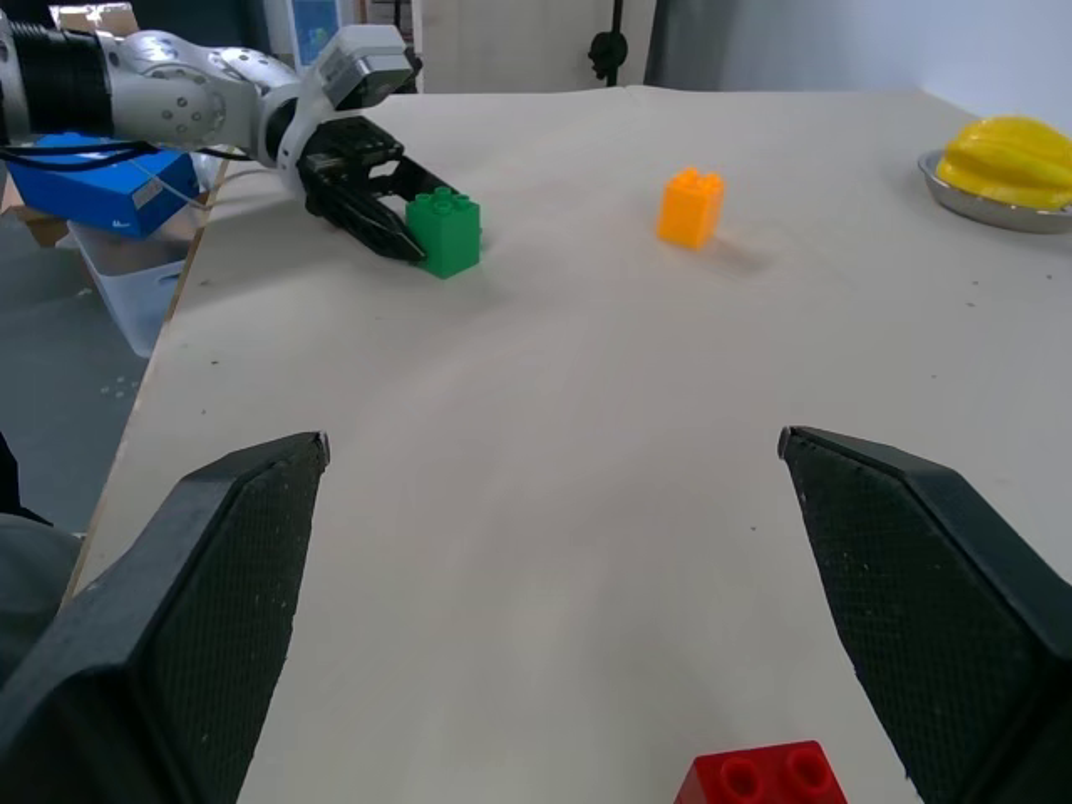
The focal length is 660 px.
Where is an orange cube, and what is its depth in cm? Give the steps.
Pixel: (690, 200)
Edge pixels: (681, 243), (699, 174)
Apparent size = √((699 − 681)² + (243 − 174)²) = 71 px
Real size ≈ 4.6 cm
Distance from the camera = focal length × real size ÷ apparent size = 660 × 4.6 ÷ 71 = 42.8 cm
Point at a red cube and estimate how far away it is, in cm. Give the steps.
Pixel: (776, 774)
Edge pixels: (689, 773), (833, 773)
Apparent size = 833 − 689 = 144 px
Real size ≈ 3.2 cm
Distance from the camera = focal length × real size ÷ apparent size = 660 × 3.2 ÷ 144 = 14.7 cm
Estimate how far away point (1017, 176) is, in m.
0.498
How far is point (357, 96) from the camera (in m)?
0.392
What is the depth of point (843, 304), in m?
0.396
